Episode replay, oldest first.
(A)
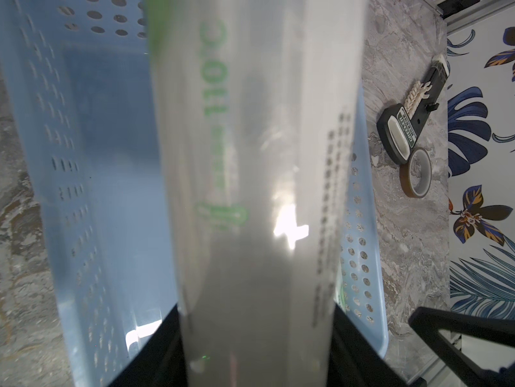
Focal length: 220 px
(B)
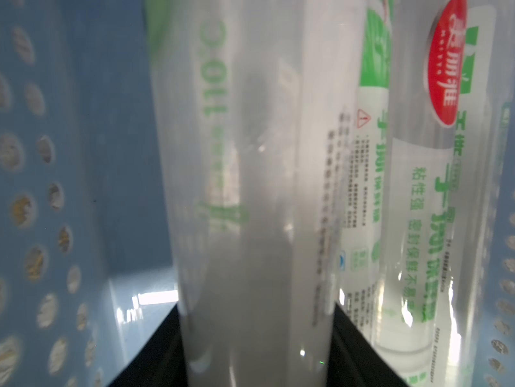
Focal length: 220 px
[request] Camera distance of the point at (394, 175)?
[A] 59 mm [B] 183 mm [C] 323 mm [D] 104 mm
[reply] [D]
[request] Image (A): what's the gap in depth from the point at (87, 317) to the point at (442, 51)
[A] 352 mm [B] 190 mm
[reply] [A]
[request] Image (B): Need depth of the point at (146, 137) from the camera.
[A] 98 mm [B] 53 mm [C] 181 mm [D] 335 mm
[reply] [A]
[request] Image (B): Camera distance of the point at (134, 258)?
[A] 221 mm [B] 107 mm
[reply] [B]
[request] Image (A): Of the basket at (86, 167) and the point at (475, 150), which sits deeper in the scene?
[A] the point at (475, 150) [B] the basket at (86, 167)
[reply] [A]
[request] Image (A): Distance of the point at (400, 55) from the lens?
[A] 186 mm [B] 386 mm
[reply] [B]
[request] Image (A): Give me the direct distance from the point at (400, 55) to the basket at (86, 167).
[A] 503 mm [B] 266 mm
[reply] [A]
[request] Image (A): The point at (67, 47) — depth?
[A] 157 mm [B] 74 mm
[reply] [A]
